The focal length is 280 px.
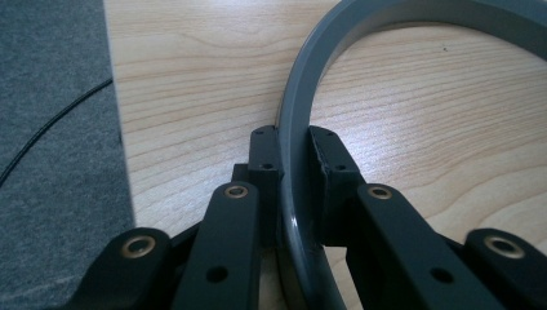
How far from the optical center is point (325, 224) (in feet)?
0.267

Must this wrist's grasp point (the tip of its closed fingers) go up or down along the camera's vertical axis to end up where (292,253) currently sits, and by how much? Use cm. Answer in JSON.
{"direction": "down", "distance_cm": 2.3}

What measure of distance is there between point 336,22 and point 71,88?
875 mm

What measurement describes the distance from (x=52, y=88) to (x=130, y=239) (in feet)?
3.016

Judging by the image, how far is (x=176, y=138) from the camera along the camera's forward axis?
114 mm

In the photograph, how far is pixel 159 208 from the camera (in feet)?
0.336

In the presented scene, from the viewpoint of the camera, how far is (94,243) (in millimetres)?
637

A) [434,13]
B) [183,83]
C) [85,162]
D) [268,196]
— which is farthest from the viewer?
[85,162]

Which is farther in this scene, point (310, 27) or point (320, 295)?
point (310, 27)

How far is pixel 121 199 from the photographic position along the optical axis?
26.90 inches

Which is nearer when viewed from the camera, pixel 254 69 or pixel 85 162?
pixel 254 69

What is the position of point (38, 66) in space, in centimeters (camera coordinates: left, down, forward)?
(65.2, -24.5, 77.1)

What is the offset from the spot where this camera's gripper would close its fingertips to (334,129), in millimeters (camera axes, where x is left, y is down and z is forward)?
(-18, -18, 17)

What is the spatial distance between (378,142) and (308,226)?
6.5cm

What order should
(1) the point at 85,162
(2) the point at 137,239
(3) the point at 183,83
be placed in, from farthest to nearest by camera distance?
(1) the point at 85,162 → (3) the point at 183,83 → (2) the point at 137,239

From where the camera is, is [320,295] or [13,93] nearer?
[320,295]

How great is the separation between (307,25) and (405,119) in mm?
73

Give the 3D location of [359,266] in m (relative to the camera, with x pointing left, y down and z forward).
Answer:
(-0.024, 0.030, 0.075)

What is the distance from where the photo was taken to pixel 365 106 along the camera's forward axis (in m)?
0.139

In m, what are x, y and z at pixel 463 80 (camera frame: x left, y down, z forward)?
(-0.111, -0.043, 0.160)

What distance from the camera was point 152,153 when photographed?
0.360ft

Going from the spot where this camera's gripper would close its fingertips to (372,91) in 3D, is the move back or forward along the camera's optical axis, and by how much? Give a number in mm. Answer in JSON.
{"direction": "forward", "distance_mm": 31}

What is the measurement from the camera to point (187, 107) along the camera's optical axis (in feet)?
0.395

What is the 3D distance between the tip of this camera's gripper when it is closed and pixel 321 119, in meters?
0.032

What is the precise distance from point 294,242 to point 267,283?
18 millimetres

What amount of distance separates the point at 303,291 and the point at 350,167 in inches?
1.46

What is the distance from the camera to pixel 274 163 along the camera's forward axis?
0.269 ft
